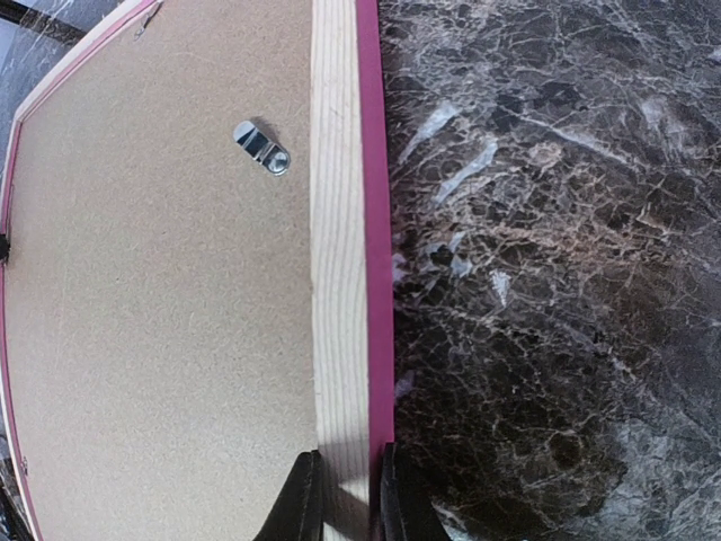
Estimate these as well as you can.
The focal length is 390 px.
The z-distance from the camera to the point at column 213, row 508 is 12 centimeters.
The depth of the point at column 460, row 413 is 10 centimeters.
Along the camera's viewing axis, the point at column 160, row 313 is 13 centimeters out.
The camera depth at the point at column 325, row 480 is 9 centimeters.
The point at column 42, row 464 lies at roughly 19 centimeters from the camera.
In this photo, of the point at column 89, row 427 and the point at column 345, row 286, the more distant one is the point at column 89, row 427.
